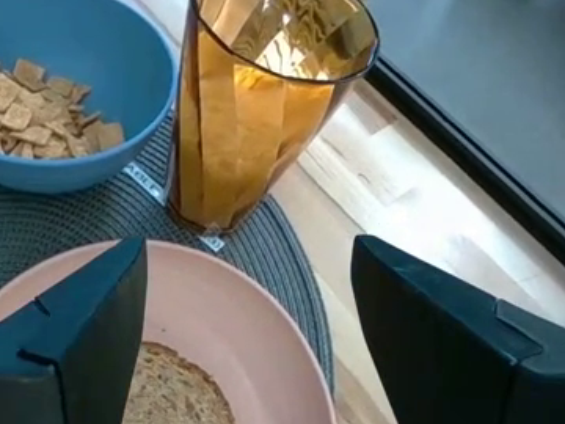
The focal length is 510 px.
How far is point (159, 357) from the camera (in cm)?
28.2
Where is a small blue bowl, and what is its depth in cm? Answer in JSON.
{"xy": [51, 22], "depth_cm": 34.9}
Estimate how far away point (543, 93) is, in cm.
214.8
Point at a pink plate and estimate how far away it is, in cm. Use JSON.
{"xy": [218, 319], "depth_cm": 30.0}
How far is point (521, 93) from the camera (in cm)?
211.4
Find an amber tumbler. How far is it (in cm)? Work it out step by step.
Pixel: (281, 30)
Opposite edges: (180, 85), (335, 107)
Span in the image = sqrt((335 - 180)^2 + (107 - 85)^2) = 157 px
Physical span ≈ 7.6 cm
Depth = focal length * physical span / span in the image = 510 * 7.6 / 157 = 24.7 cm
